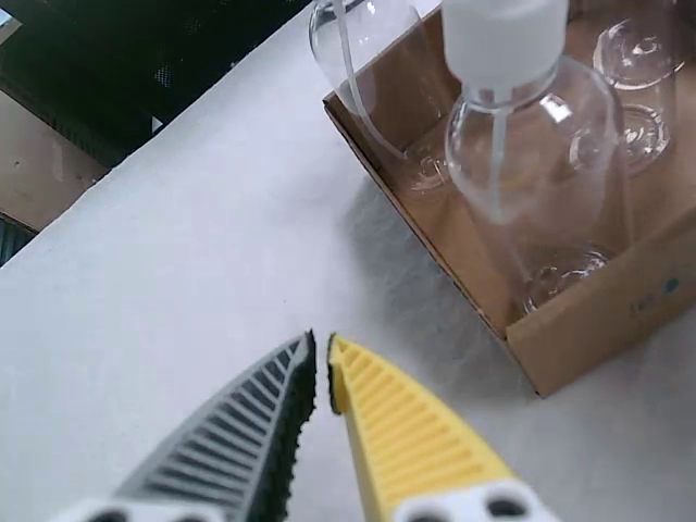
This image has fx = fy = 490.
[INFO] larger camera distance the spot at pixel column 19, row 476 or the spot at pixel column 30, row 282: spot at pixel column 30, row 282
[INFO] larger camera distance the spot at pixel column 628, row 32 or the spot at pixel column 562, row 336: spot at pixel column 628, row 32
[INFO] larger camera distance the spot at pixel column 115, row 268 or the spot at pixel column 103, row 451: spot at pixel column 115, row 268
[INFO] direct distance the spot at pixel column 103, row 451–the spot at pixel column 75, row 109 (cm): 71.5
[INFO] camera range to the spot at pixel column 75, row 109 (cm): 78.8
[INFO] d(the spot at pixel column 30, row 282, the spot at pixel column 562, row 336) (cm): 32.7
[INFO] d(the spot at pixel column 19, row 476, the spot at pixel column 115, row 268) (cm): 11.6
